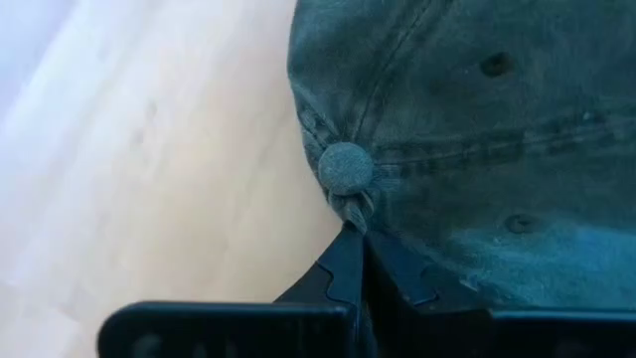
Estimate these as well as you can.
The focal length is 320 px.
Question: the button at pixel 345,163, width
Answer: 19 mm

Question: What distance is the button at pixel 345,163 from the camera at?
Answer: 114 mm

